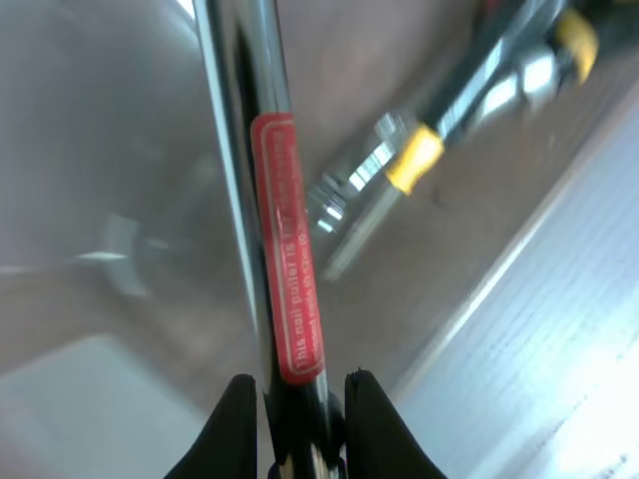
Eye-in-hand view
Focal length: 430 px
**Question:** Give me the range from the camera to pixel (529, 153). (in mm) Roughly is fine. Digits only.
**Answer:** 170

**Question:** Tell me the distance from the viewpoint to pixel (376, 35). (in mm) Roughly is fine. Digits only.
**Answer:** 178

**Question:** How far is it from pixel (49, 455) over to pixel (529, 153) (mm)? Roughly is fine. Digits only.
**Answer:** 267

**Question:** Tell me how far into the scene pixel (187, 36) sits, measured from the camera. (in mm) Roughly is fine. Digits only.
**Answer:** 192

